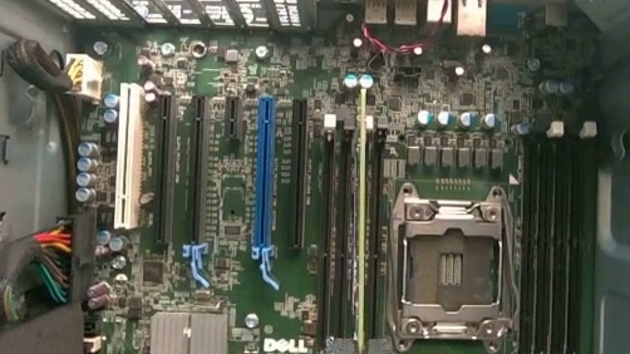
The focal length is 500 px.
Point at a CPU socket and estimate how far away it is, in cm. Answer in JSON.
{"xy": [449, 280], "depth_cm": 30.3}
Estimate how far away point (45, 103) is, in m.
0.281
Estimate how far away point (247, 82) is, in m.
0.308
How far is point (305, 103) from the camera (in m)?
0.300
